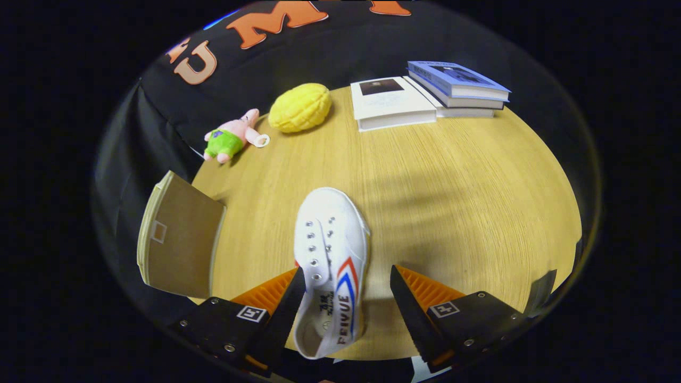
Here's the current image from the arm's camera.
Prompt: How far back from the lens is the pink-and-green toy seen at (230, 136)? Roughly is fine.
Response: It's roughly 42 centimeters from the lens.

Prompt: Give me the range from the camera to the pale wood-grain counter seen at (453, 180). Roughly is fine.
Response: 23 centimeters from the camera.

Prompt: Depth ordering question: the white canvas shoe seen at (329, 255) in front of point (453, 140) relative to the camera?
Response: yep

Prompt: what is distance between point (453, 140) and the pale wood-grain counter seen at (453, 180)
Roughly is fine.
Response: Somewhere around 10 centimeters.

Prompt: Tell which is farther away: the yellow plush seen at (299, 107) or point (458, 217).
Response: Farther: the yellow plush seen at (299, 107)

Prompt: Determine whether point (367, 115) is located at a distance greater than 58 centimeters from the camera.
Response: nope

